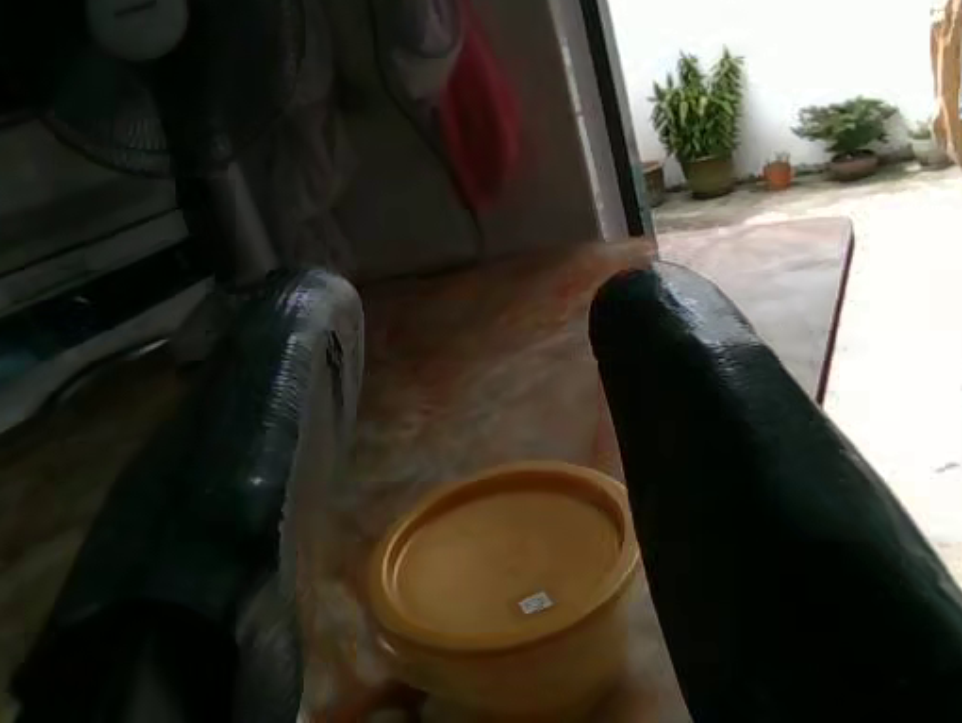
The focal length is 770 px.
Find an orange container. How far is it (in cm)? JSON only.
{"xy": [508, 574], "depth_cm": 34.3}
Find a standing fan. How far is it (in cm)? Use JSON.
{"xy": [170, 23], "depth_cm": 81.1}
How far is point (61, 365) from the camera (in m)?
1.136
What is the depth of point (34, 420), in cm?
89.1
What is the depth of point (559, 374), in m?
0.627
